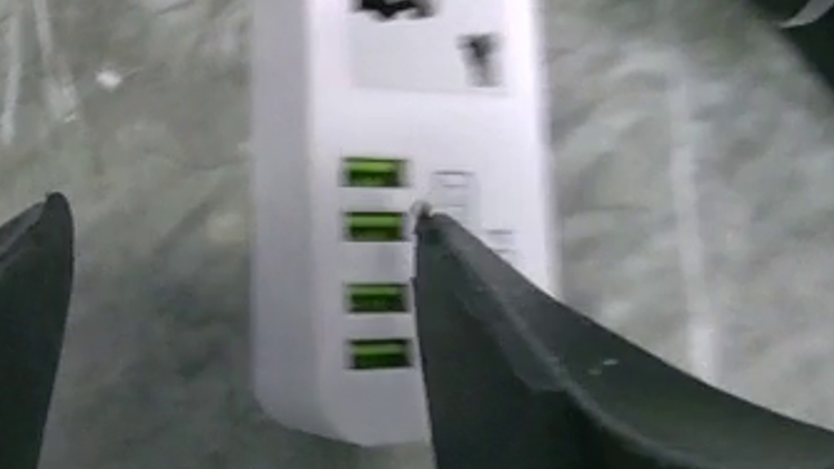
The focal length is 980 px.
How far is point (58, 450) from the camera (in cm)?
17.3
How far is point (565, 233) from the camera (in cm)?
22.0
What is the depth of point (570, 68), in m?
0.228
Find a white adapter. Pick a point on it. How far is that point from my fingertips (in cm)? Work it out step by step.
Where the fingertips would meet: at (239, 230), depth ≈ 14.9 cm
White adapter: at (395, 88), depth ≈ 17.7 cm
Forward = object depth − fingertip depth = 17.7 − 14.9 = 2.8 cm
Right of the fingertips ≈ 2.7 cm
Down from the fingertips ≈ -2.2 cm
Total distance = √(forward² + right² + down²) = √(2.8² + 2.7² + (-2.2)²) = 4.5 cm
